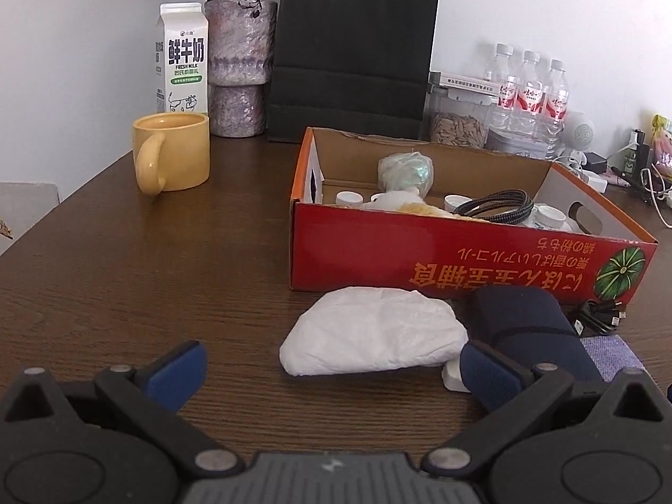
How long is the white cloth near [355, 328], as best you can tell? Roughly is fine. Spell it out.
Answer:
Eleven centimetres.
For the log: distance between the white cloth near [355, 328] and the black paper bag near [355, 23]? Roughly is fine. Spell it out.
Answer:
Fifty-three centimetres.
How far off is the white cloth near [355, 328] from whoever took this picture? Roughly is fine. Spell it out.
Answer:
Twenty-four centimetres.
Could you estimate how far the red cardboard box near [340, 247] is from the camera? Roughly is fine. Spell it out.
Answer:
Twenty-seven centimetres.
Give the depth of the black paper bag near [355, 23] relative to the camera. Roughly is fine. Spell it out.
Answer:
Fifty-seven centimetres.
